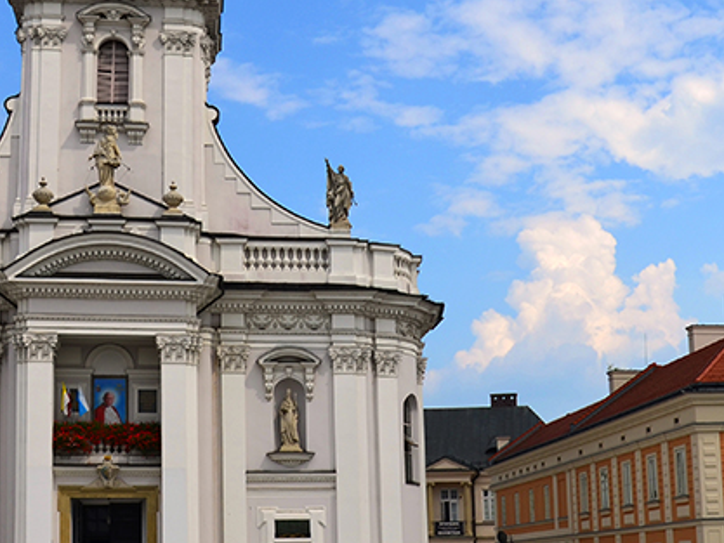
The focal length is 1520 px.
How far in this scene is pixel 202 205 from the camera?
4753 cm

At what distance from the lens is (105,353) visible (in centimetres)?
4450

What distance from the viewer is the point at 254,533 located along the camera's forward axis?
44.9 meters

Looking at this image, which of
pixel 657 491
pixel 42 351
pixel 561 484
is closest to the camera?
pixel 42 351

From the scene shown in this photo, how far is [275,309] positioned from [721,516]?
1471 centimetres

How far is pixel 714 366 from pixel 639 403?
549 cm

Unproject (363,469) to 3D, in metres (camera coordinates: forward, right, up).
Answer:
(45.44, 0.06, -5.86)

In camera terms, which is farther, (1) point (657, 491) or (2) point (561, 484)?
(2) point (561, 484)

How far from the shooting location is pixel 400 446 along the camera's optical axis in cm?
4634

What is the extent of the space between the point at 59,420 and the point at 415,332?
11.7 m

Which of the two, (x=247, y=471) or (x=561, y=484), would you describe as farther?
(x=561, y=484)

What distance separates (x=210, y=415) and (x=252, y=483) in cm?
232

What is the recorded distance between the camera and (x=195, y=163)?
47.5m

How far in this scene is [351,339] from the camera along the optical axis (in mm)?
45908

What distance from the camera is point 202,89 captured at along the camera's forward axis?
47.8 metres

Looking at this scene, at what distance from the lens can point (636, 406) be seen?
2035 inches

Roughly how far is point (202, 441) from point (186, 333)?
12.1ft

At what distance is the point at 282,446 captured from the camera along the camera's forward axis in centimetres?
4507

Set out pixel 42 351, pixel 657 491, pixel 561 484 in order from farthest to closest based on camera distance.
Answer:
pixel 561 484
pixel 657 491
pixel 42 351

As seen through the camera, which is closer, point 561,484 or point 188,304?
point 188,304

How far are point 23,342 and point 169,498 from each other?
5859mm

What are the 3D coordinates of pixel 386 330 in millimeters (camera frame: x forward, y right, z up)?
(46786, 753, -1805)

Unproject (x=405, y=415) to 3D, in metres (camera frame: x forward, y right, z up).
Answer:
(48.31, 1.38, -4.55)
